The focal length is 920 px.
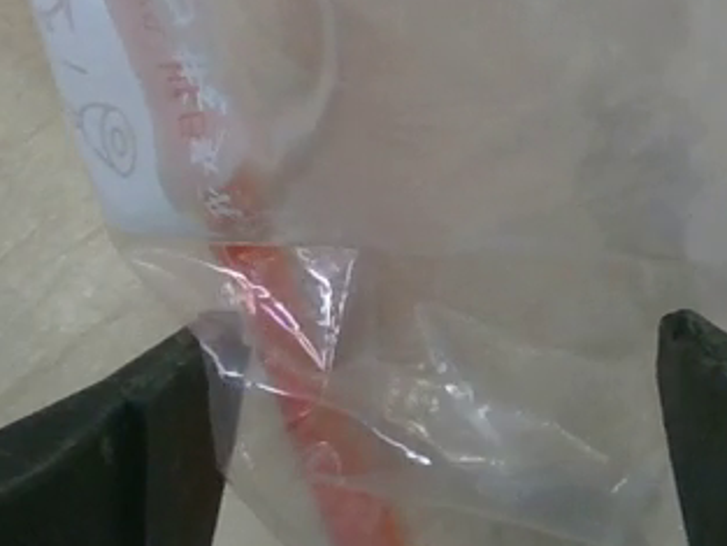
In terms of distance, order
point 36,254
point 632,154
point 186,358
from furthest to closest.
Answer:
point 36,254 → point 632,154 → point 186,358

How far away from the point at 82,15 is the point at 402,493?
0.338 ft

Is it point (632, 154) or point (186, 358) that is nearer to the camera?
point (186, 358)

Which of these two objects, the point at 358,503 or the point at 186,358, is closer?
the point at 186,358

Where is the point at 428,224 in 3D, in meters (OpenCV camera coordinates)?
(0.012, -0.009, 0.171)

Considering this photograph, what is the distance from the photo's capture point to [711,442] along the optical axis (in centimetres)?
11.8

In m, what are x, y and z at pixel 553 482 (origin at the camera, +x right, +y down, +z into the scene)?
(0.036, 0.039, 0.170)

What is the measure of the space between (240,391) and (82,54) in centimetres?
6.1

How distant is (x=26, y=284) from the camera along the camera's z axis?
19.4 cm

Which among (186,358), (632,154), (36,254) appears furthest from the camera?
(36,254)

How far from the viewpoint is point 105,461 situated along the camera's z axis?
9.8 centimetres

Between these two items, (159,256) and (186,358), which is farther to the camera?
(159,256)

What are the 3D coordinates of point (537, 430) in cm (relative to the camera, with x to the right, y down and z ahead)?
(3.3, 3.0, 17.0)

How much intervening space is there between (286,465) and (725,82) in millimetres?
110

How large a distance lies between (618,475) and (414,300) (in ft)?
0.165

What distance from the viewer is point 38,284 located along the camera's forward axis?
0.194 metres

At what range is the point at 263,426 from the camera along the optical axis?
0.586ft

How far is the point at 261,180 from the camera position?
0.575ft

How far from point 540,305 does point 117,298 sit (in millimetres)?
85

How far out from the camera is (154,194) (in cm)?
14.0

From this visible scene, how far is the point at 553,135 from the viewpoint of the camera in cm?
16.5

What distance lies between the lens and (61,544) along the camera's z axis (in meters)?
0.087

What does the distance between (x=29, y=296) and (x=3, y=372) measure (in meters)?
0.017
